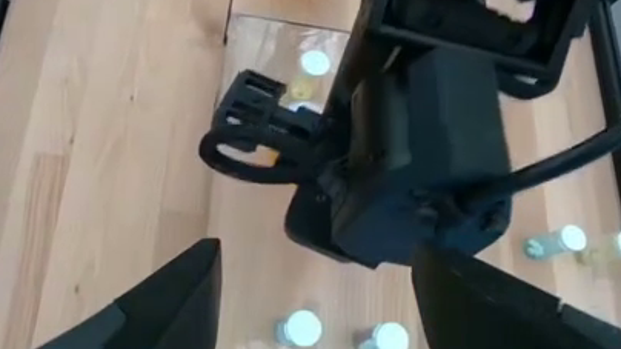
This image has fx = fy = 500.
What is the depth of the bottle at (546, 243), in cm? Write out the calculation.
Physical size ≈ 6.3 cm
Endpoints: (525, 248), (585, 235)
Size in pixels = √((585 - 525)² + (248 - 235)²) = 61 px
Depth = focal length × physical size / size in pixels = 500 × 6.3 / 61 = 51.6 cm
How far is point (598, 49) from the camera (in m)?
0.635
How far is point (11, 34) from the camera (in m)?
0.525
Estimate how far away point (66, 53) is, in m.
0.527
